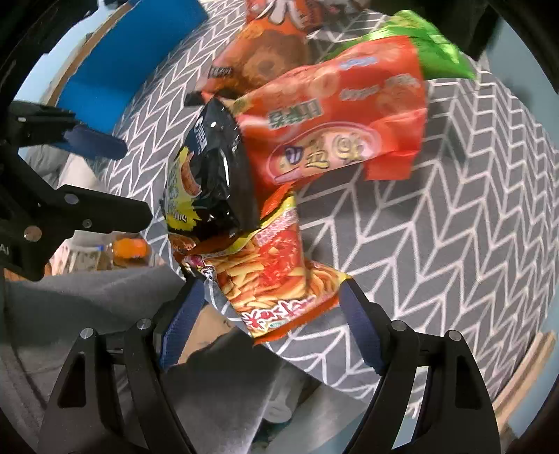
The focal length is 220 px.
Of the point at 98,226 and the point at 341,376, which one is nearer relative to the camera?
the point at 98,226

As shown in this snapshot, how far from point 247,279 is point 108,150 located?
0.492 feet

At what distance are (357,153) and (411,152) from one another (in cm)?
3.3

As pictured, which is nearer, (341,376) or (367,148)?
(367,148)

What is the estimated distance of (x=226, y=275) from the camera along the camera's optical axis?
111mm

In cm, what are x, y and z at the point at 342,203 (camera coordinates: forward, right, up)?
(14.7, 5.1, 1.7)

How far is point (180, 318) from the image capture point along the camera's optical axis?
0.08 metres

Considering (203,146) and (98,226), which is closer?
(98,226)

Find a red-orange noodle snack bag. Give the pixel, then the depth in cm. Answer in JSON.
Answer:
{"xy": [276, 276], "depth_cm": 10.6}

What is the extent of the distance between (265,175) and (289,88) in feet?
0.19

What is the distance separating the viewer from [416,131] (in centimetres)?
9.2

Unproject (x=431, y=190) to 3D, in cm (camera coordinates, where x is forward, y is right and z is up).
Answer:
(12.8, 12.1, 2.8)

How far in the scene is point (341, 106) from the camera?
0.340ft

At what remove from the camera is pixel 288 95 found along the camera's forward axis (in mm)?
108

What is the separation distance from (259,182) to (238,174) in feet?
0.12

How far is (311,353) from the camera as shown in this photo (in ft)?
0.46

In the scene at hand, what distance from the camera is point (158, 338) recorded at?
64 millimetres

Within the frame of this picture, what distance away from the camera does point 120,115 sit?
23.6 centimetres
